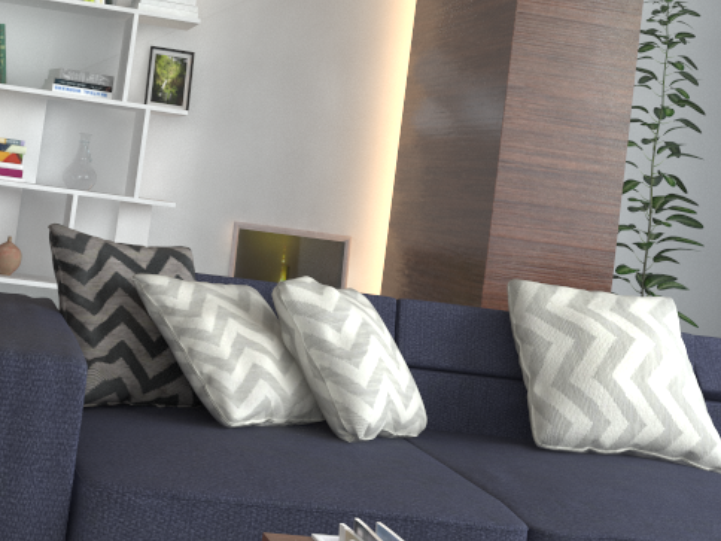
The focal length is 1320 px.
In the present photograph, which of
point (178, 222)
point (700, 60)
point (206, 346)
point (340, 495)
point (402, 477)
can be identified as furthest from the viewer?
point (700, 60)

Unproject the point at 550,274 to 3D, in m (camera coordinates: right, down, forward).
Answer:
(0.63, 0.01, 4.54)

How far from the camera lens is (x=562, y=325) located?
3.33 metres

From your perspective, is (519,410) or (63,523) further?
(519,410)

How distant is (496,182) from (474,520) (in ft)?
7.00

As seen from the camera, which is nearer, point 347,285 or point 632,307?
point 632,307

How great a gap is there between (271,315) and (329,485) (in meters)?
0.71

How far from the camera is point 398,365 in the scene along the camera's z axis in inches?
123

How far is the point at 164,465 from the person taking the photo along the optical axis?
2.42 meters

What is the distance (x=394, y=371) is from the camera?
308cm

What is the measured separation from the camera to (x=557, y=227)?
4536mm

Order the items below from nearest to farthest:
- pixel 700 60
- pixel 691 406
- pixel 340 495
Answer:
pixel 340 495 < pixel 691 406 < pixel 700 60

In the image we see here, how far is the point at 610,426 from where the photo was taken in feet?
10.5

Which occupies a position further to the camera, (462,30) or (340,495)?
(462,30)

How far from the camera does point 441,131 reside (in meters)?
4.98

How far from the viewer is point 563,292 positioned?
342 cm

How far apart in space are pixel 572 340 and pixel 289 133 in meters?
2.39

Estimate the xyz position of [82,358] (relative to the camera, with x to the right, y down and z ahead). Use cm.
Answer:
(-49, 16, 232)

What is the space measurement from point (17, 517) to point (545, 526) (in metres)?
0.96

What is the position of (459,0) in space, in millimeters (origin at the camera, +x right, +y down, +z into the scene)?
(375, -1011, 4939)

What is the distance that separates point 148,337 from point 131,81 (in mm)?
2469

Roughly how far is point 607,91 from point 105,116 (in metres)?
1.97

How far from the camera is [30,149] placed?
5.09m
